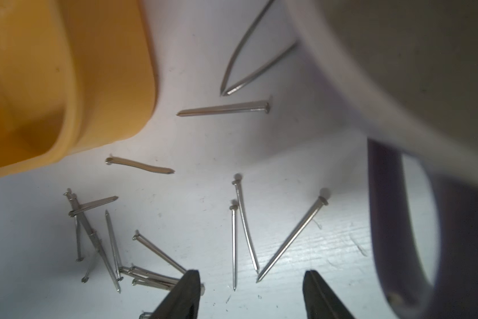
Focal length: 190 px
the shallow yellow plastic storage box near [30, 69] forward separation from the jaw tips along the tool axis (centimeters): 15.5
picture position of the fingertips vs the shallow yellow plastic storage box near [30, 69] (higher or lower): lower
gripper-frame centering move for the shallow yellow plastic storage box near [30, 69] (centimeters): 22.9 left, then 8.5 up
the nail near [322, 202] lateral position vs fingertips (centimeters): 4.8 right
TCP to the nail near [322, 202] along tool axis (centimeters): 4.7
